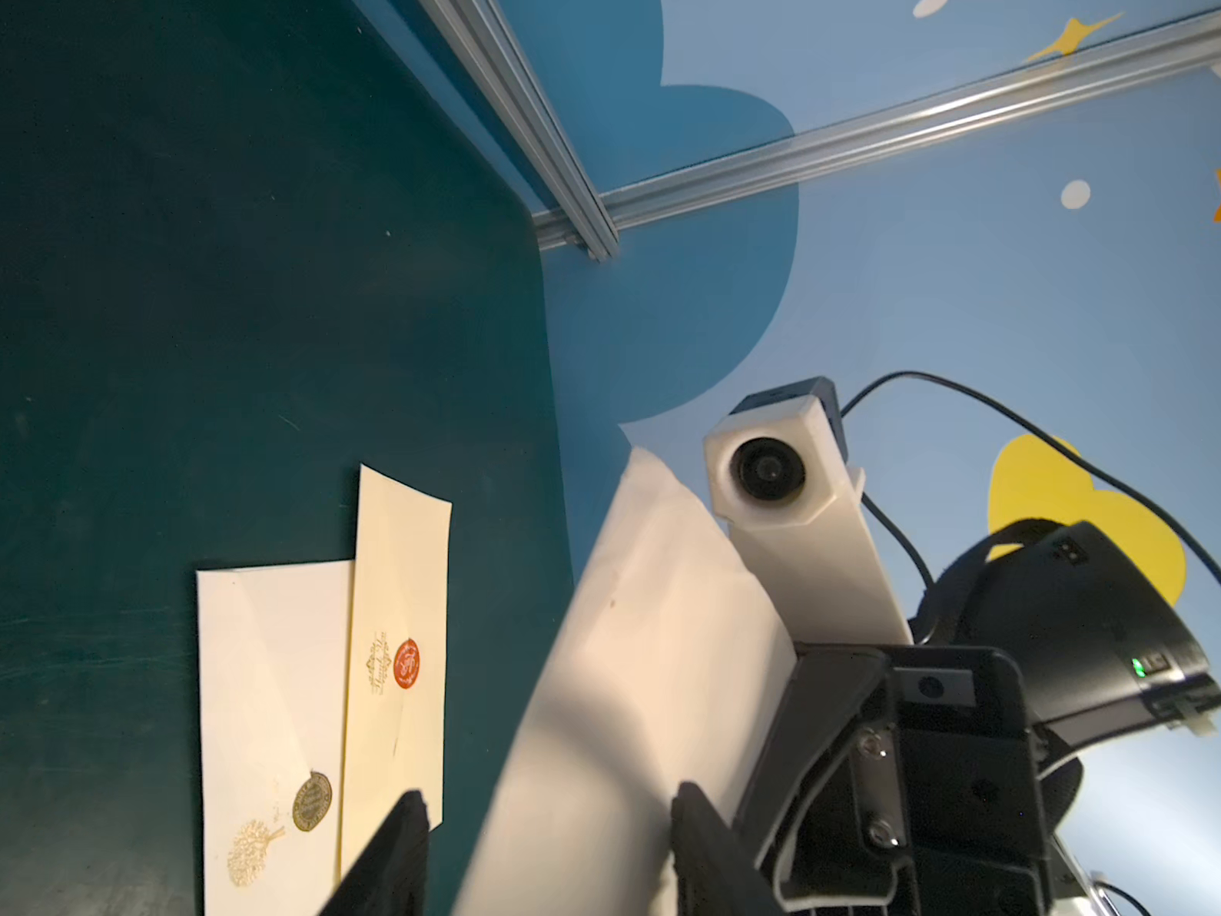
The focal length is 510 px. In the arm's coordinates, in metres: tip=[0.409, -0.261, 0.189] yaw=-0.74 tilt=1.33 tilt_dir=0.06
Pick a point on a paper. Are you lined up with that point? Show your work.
Paper: pixel (271, 612)
Where the gripper would land if lowered vertically: (552, 788)
Error right in the picture ≈ 0.090 m (measured parallel to the ground, though from here the point appears left of the landing spot)
Error up in the picture ≈ 0.043 m
Picture right, in the arm's axes = (cos(yaw), sin(yaw)) = (cos(-0.74), sin(-0.74)) = (0.738, -0.674)
Picture up, in the arm's axes = (-sin(yaw), cos(yaw)) = (0.674, 0.738)
Move = error right × picture right + error up × picture up = 0.090 × (0.738, -0.674) + 0.043 × (0.674, 0.738) = (0.095, -0.029) m
Goal = tip + move = (0.409, -0.261) + (0.095, -0.029) = (0.504, -0.290) m
Distance to move = √(0.095² + (-0.029)²) = 0.099 m
Lined up (within 0.02 m)? 0.099 ≥ 0.02, so no
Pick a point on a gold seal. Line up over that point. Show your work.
Gold seal: pixel (312, 798)
Where the gripper would land if lowered vertically: (552, 788)
Error right in the picture ≈ 0.133 m (measured parallel to the ground, though from here the point appears left of the landing spot)
Error up in the picture ≈ -0.039 m
Picture right, in the arm's axes = (cos(yaw), sin(yaw)) = (cos(-0.74), sin(-0.74)) = (0.738, -0.674)
Picture up, in the arm's axes = (-sin(yaw), cos(yaw)) = (0.674, 0.738)
Move = error right × picture right + error up × picture up = 0.133 × (0.738, -0.674) + (-0.039) × (0.674, 0.738) = (0.072, -0.118) m
Goal = tip + move = (0.409, -0.261) + (0.072, -0.118) = (0.481, -0.379) m
Distance to move = √(0.072² + (-0.118)²) = 0.138 m
Already lined up (within 0.02 m)? 0.138 ≥ 0.02, so no
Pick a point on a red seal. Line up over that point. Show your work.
Red seal: pixel (404, 664)
Where the gripper would land if lowered vertically: (552, 788)
Error right in the picture ≈ 0.201 m (measured parallel to the ground, though from here the point appears left of the landing spot)
Error up in the picture ≈ 0.021 m
Picture right, in the arm's axes = (cos(yaw), sin(yaw)) = (cos(-0.74), sin(-0.74)) = (0.738, -0.674)
Picture up, in the arm's axes = (-sin(yaw), cos(yaw)) = (0.674, 0.738)
Move = error right × picture right + error up × picture up = 0.201 × (0.738, -0.674) + 0.021 × (0.674, 0.738) = (0.162, -0.120) m
Goal = tip + move = (0.409, -0.261) + (0.162, -0.120) = (0.571, -0.381) m
Distance to move = √(0.162² + (-0.120)²) = 0.202 m
Already lined up (within 0.02 m)? 0.202 ≥ 0.02, so no
